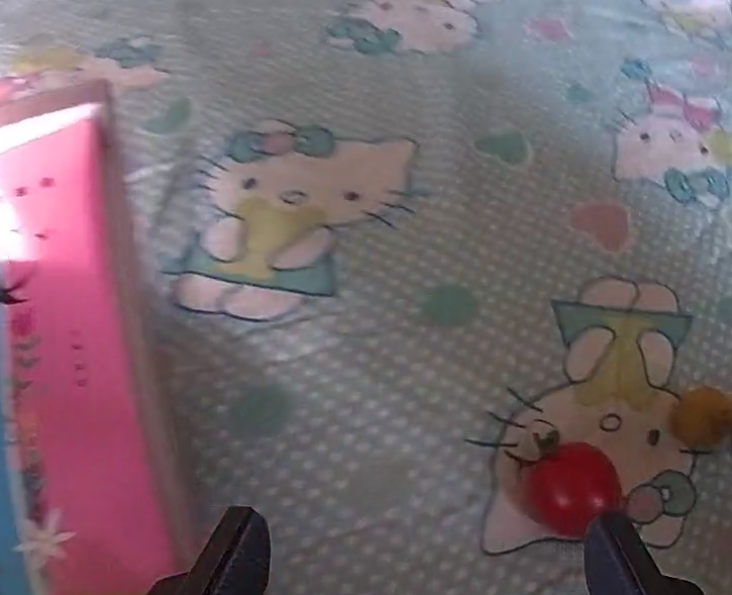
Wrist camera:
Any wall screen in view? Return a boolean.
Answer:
false
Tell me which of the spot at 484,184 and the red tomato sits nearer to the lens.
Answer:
It looks like the red tomato is nearer.
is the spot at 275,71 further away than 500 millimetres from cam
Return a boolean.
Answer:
false
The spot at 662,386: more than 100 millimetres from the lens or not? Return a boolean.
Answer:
true
